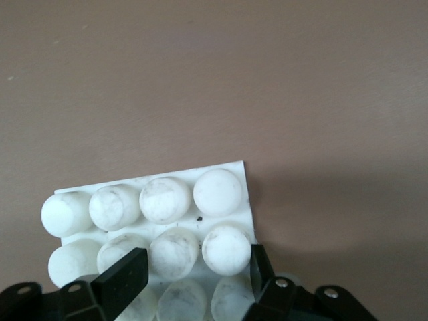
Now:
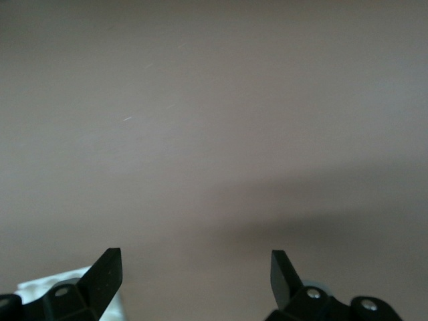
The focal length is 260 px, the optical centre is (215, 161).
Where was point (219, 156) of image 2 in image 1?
[90, 169]
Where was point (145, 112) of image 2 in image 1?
out of view
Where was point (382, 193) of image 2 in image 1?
[412, 246]
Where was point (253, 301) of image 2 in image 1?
out of view
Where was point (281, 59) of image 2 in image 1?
out of view
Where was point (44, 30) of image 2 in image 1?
out of view
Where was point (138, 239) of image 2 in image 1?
out of view
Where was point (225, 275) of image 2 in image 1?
out of view
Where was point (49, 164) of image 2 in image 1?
out of view
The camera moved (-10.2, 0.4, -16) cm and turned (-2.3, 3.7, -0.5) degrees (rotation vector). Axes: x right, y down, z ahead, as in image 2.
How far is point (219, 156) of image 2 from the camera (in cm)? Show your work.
In image 1: (90, 169)
Lens distortion: small
Without the rotation = (90, 169) rotated by (2.3, -3.7, 0.5) degrees = (69, 157)
Parallax in x = 69 - 219 = -150 px
Pixels from centre = 69 - 215 = -146 px
Depth = (focal length × move right - pixels from centre × move ahead) / parallax = (260 × (-10.2) - (-146) × (-16)) / (-150) = (-2652 - 2336) / (-150) = -4988 / (-150) = 33.3 cm
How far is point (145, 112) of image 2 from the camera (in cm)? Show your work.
In image 1: out of view, so can't triangulate
Depth by eye ≈ 33.8 cm
